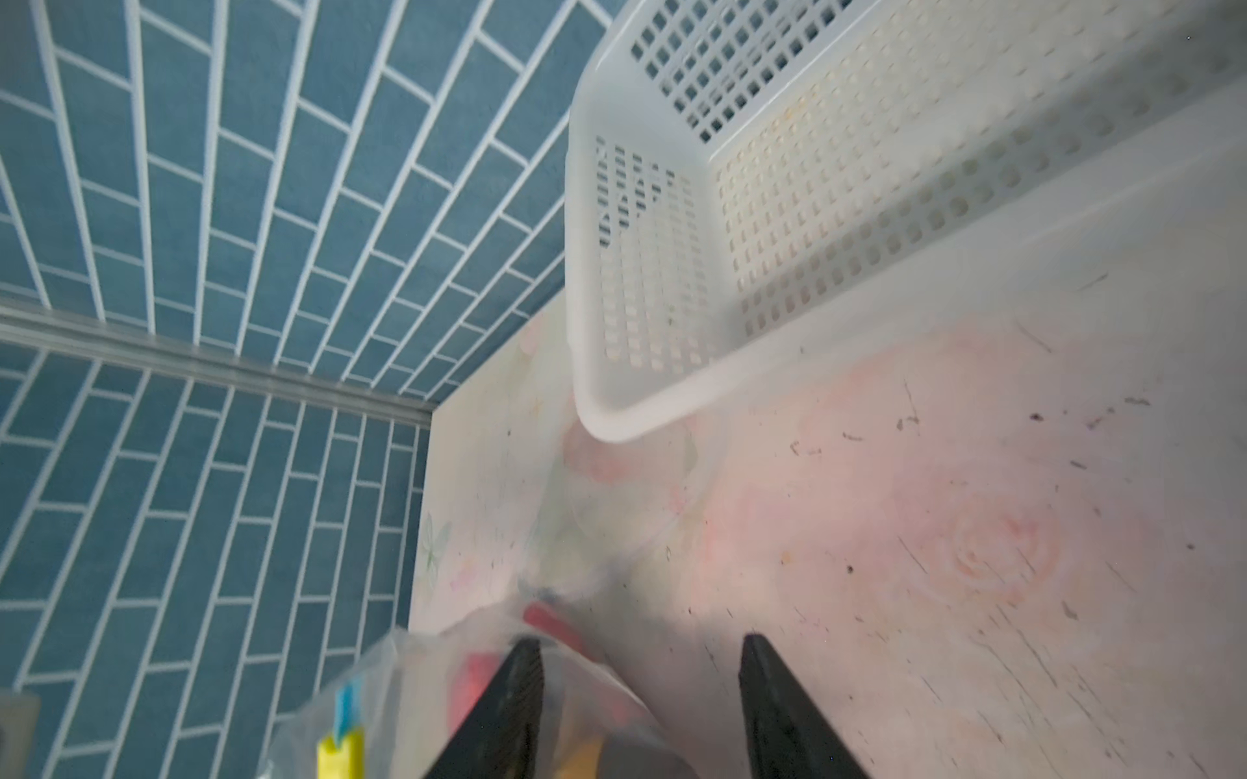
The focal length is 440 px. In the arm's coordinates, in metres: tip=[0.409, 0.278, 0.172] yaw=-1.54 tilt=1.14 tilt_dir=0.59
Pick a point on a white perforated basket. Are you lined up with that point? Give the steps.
White perforated basket: pixel (803, 141)
Going straight down, the gripper lands at: (900, 633)
Error right in the picture ≈ 0.008 m (measured in the arm's xy plane; from this camera angle, the point appears left of the landing spot)
Error up in the picture ≈ 0.264 m
Picture right, in the arm's axes = (cos(yaw), sin(yaw)) = (cos(-1.54), sin(-1.54)) = (0.031, -1.000)
Picture up, in the arm's axes = (-sin(yaw), cos(yaw)) = (1.000, 0.031)
Move = error right × picture right + error up × picture up = 0.008 × (0.031, -1.000) + 0.264 × (1.000, 0.031) = (0.264, 0.000) m
Target = tip + move = (0.409, 0.278) + (0.264, 0.000) = (0.673, 0.278) m
Length of the move = √(0.264² + 0.000²) = 0.264 m
Lined up (within 0.02 m)? 0.264 ≥ 0.02, so no
